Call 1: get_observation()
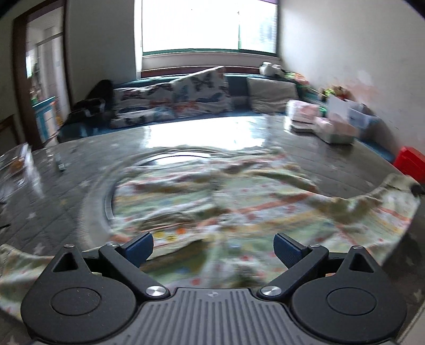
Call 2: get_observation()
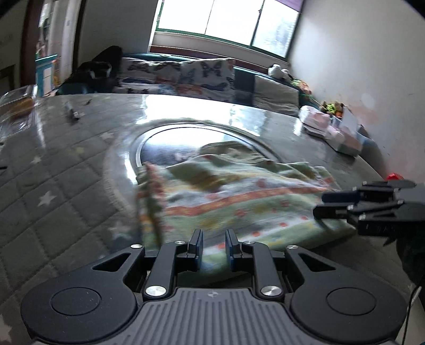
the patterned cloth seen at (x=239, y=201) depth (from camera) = 21.1 cm
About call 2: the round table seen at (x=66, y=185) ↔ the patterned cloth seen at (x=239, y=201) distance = 20.8 cm
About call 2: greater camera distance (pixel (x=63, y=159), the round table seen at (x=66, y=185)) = pixel (x=63, y=159)
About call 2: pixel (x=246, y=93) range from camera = 205.3 cm
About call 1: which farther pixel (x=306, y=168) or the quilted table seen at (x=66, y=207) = pixel (x=306, y=168)
